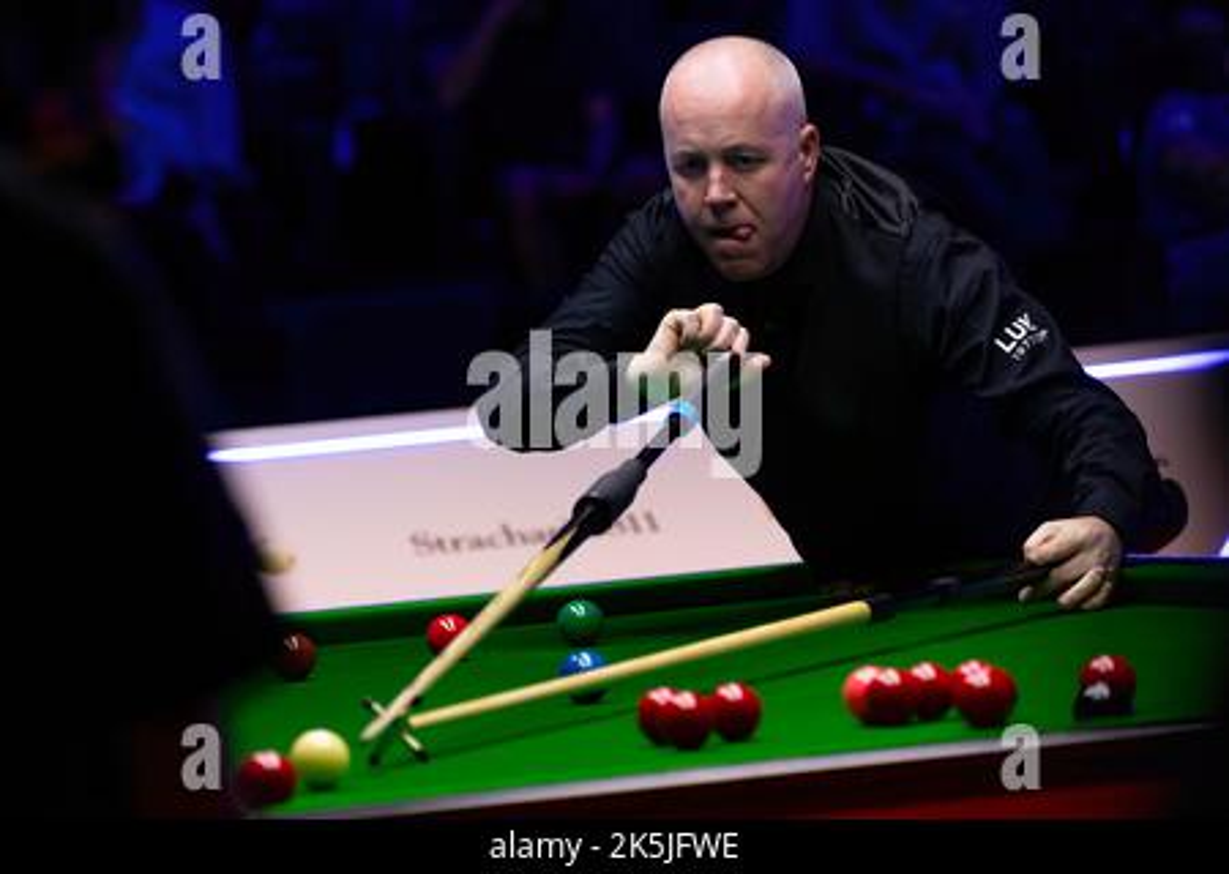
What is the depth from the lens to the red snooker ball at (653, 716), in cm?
649.6
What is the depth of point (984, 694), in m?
6.500
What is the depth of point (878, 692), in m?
6.555
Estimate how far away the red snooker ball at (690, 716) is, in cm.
643.4
